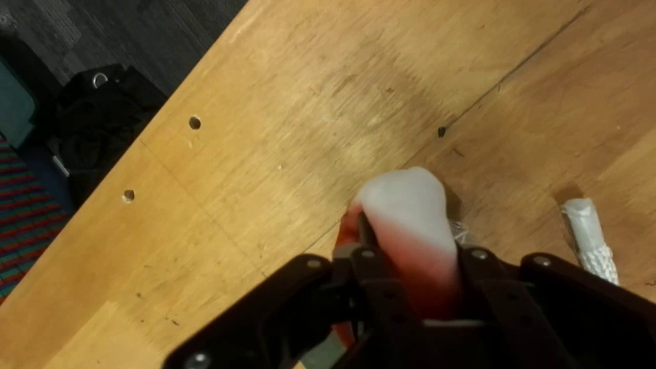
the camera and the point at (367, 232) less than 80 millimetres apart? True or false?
false

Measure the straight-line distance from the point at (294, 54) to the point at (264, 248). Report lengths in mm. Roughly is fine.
approx. 136 millimetres

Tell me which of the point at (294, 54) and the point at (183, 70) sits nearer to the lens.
the point at (294, 54)

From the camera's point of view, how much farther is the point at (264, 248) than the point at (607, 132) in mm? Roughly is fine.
approx. 61 millimetres

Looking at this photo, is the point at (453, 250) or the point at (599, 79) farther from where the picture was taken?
the point at (599, 79)

